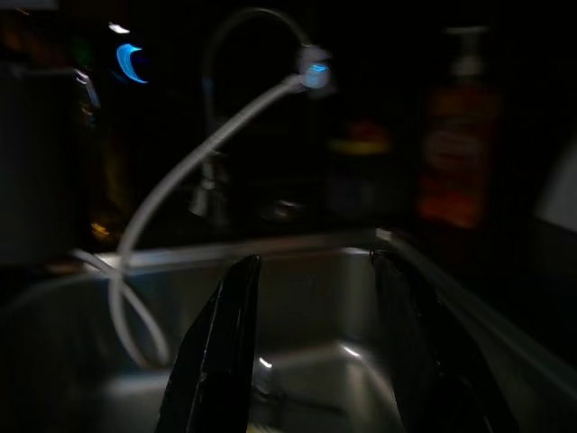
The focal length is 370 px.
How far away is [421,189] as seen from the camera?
1.872ft

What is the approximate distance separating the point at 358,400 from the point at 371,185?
326mm

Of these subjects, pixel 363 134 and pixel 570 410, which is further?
pixel 363 134

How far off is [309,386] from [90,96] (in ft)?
1.73

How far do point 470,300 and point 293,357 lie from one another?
1.043 feet

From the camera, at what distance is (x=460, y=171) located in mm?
527

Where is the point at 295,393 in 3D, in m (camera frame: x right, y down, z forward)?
(0.014, 0.279, 0.549)

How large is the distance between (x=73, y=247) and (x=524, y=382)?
0.55 metres

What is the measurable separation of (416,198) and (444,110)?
6.27 inches

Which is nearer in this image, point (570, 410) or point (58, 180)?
point (570, 410)

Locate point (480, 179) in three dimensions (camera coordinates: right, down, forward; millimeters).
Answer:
(280, -44, 520)

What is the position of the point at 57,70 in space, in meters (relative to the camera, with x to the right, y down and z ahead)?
(-0.275, -0.167, 0.438)

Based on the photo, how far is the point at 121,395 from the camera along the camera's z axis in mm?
538

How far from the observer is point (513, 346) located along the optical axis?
0.30 metres

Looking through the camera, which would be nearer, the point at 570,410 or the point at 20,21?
the point at 570,410

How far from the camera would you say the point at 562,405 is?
0.834 feet

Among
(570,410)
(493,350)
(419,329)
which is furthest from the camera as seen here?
(493,350)

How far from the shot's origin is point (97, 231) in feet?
1.78

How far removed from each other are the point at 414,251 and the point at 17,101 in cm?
52.2

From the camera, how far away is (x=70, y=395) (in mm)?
499

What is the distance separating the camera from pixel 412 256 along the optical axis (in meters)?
0.50

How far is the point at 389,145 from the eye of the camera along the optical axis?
580 mm

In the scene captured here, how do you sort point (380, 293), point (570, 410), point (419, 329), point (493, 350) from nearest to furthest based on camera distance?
point (419, 329), point (380, 293), point (570, 410), point (493, 350)
